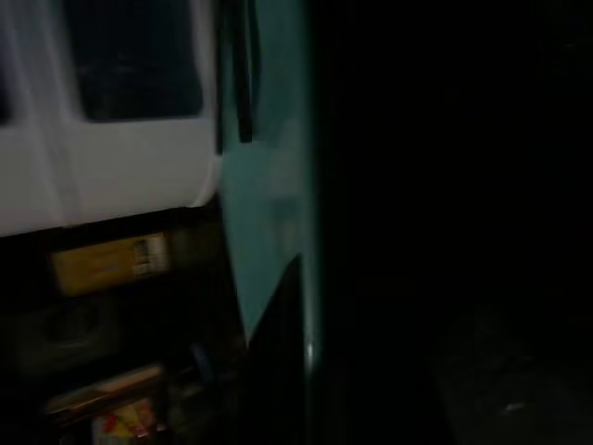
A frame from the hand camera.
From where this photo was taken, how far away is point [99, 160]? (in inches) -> about 8.9 in
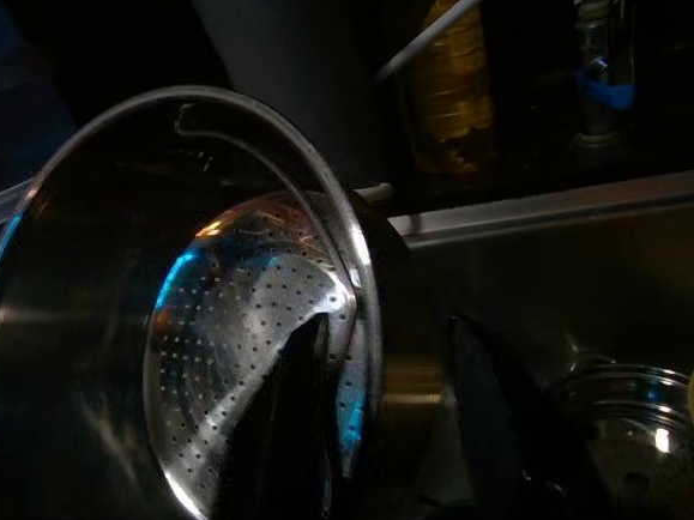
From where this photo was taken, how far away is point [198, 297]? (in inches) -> about 7.8 in
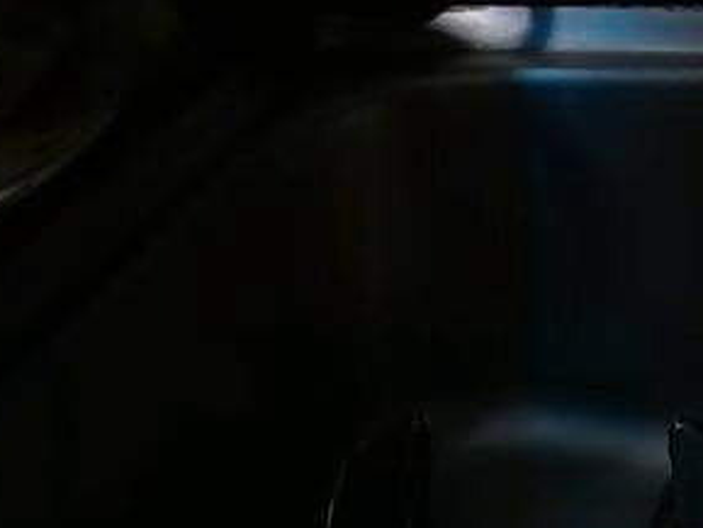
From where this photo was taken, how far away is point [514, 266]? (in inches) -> about 16.3 in
